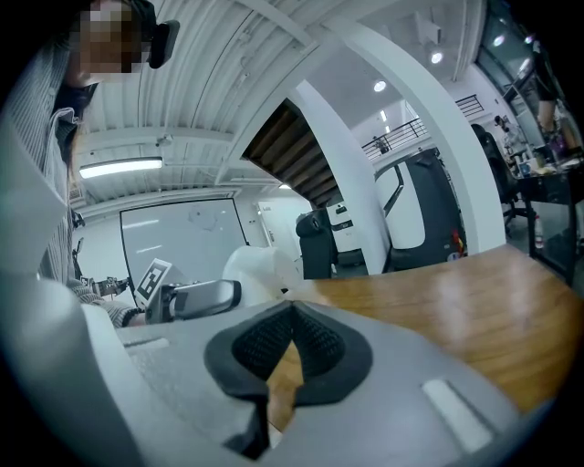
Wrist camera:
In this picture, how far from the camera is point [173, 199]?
236 cm
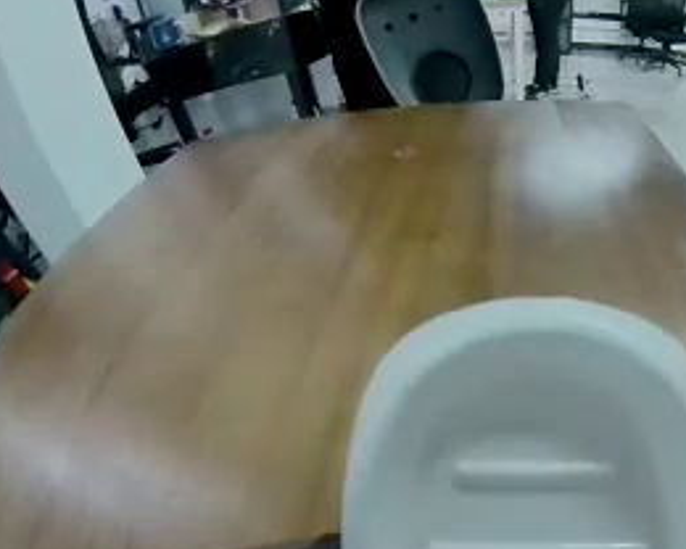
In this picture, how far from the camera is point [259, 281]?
27 cm
